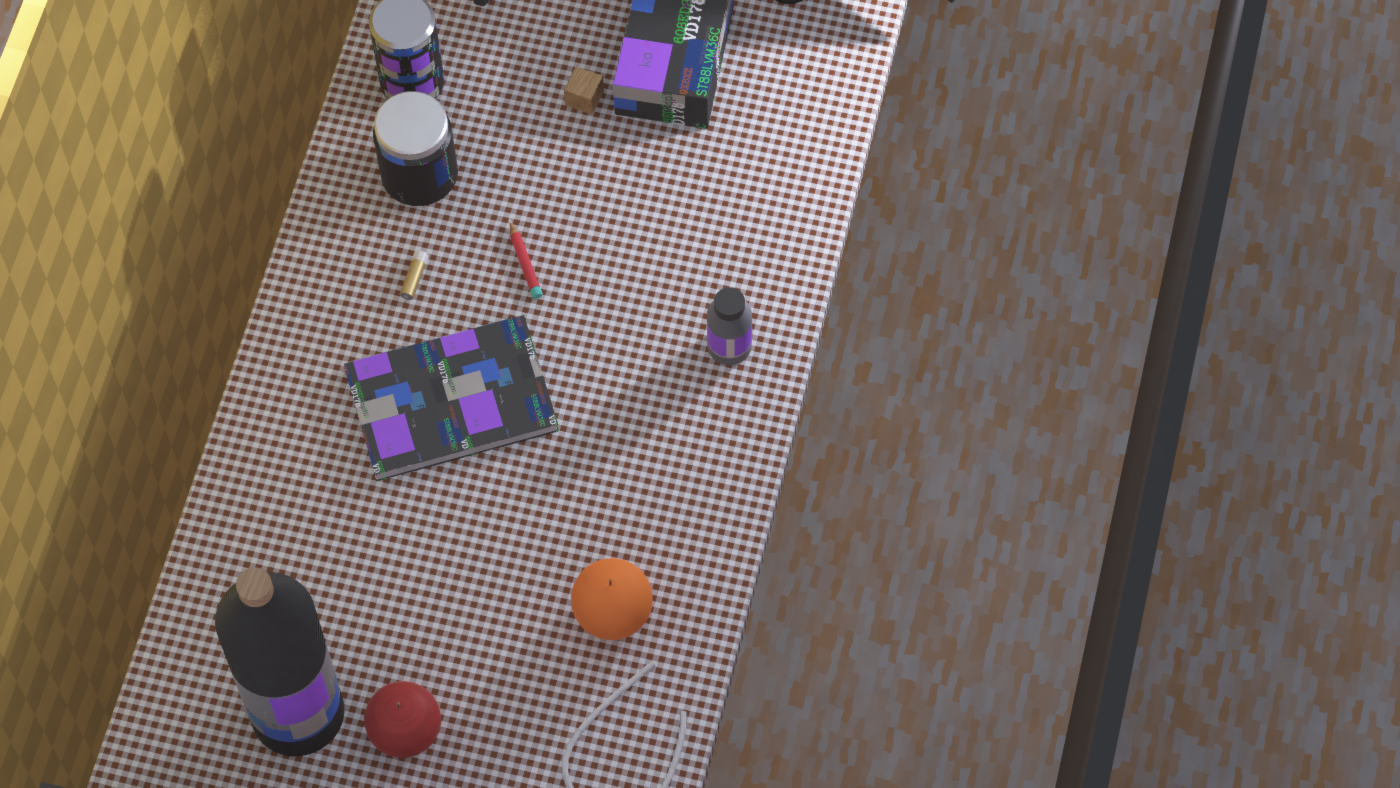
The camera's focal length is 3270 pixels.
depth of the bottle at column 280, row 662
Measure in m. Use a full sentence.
The bottle at column 280, row 662 is at a depth of 2.83 meters.
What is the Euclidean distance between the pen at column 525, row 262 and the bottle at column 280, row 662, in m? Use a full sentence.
Between the pen at column 525, row 262 and the bottle at column 280, row 662, the distance is 0.59 meters.
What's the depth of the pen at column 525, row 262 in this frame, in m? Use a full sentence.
The pen at column 525, row 262 has a depth from the camera of 3.26 meters.
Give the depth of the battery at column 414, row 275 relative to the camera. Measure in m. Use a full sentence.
The battery at column 414, row 275 lies at roughly 3.25 meters from the camera.
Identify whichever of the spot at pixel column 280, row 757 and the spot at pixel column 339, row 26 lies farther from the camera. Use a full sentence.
When the spot at pixel column 280, row 757 and the spot at pixel column 339, row 26 are compared by camera distance, the farther is the spot at pixel column 339, row 26.
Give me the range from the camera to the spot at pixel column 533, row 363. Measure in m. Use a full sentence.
Looking through the camera, the spot at pixel column 533, row 363 is about 3.20 meters away.
